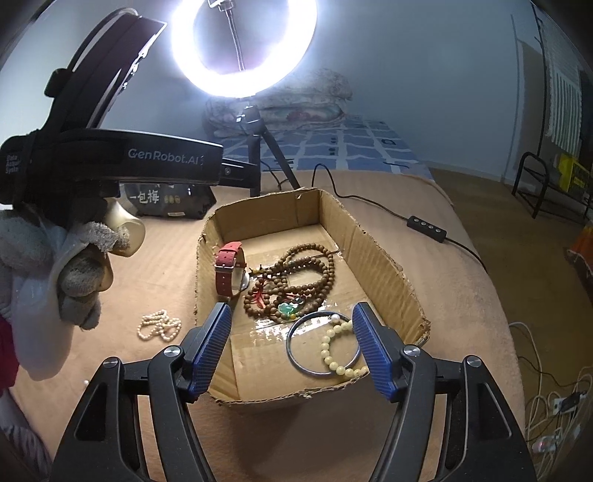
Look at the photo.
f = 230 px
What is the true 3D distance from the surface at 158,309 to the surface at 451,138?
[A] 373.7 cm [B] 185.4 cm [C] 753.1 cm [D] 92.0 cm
B
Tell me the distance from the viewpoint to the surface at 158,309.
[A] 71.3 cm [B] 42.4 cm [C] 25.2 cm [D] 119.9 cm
C
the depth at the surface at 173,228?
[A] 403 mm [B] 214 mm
A
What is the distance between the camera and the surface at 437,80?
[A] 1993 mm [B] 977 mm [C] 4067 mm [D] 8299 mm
B
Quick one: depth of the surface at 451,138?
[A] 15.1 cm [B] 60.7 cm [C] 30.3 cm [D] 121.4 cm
D
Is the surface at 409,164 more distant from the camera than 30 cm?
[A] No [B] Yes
B
